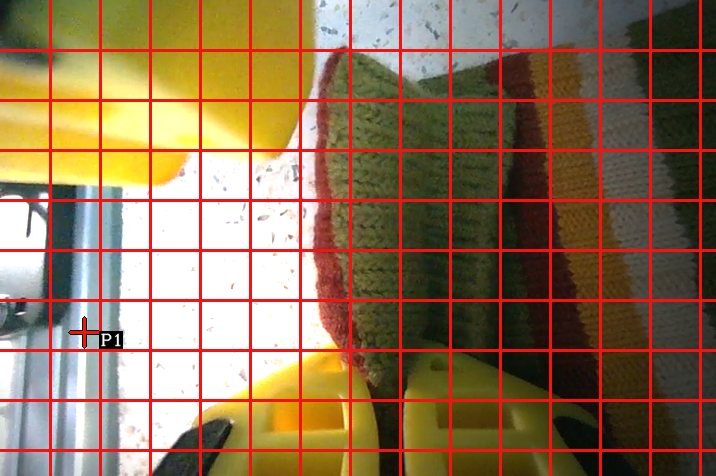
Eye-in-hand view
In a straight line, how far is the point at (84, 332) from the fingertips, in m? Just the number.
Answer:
0.145
